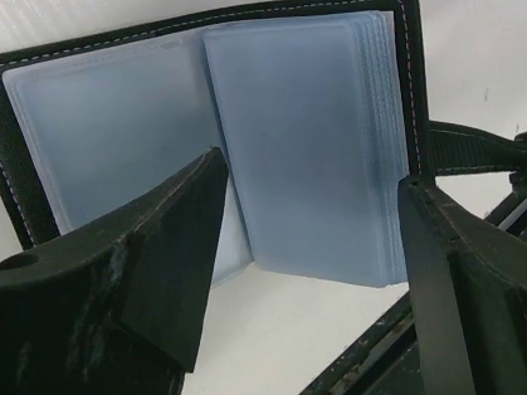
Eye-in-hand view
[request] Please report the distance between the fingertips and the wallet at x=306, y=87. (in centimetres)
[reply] 3.1 centimetres
